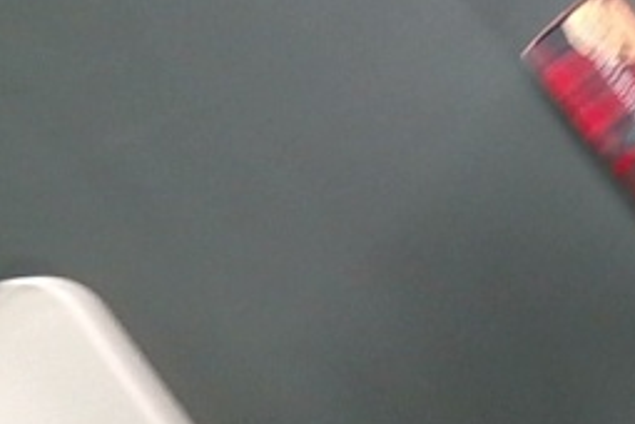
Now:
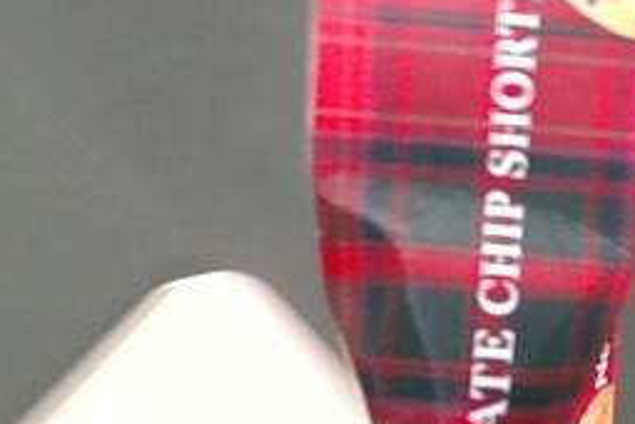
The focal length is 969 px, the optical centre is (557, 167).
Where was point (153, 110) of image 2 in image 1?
[140, 110]
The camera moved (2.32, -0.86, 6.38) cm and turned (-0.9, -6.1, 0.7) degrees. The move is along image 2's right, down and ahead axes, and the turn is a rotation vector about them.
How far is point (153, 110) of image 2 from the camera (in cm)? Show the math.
Same point in image 1: (140, 110)
Lens distortion: small
Corrected for the turn = (140, 110) rotated by (0.9, 6.1, -0.7) degrees = (256, 101)
Shift in x = 256 - 153 = 103 px
Pixels from centre = 256 - 557 = -301 px
Depth = (focal length * move right - pixels from centre * move ahead) / shift = (969 * 2.32 - (-301) * 6.38) / 103 = (2248.08 - (-1920.38)) / 103 = 4168.46 / 103 = 40.5 cm
